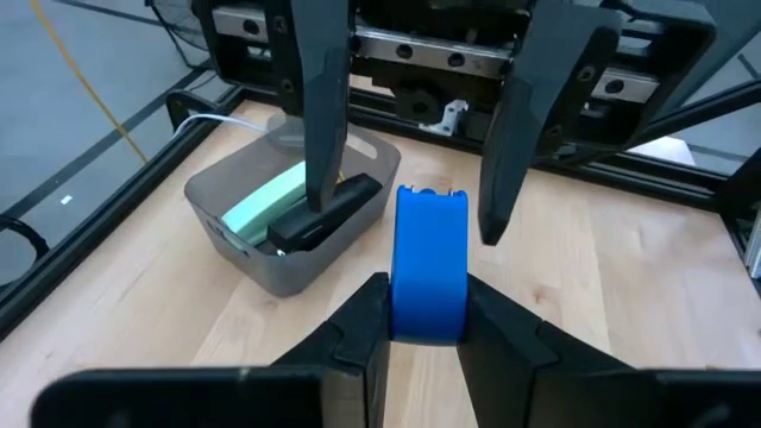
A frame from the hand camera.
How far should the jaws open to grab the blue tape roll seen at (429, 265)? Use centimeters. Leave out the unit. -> 1.7
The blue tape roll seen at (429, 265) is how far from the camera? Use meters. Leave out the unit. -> 0.089
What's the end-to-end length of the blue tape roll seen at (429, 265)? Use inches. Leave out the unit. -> 1.5
